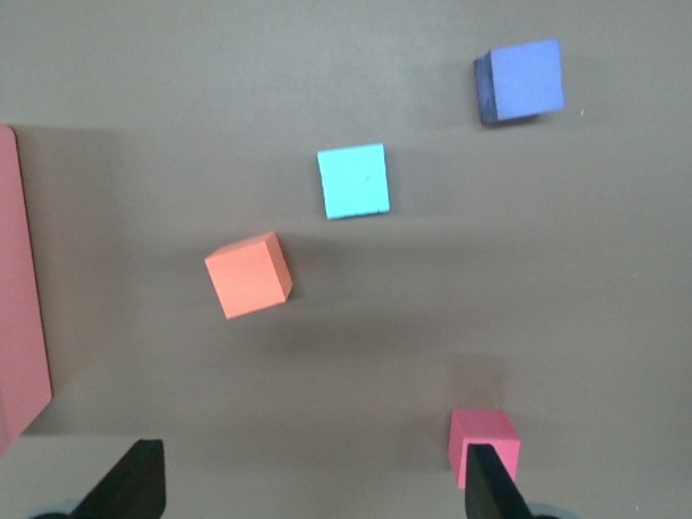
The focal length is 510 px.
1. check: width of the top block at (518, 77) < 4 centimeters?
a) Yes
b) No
b
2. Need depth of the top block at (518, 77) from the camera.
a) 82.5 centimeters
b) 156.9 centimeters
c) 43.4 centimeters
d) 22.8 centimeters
c
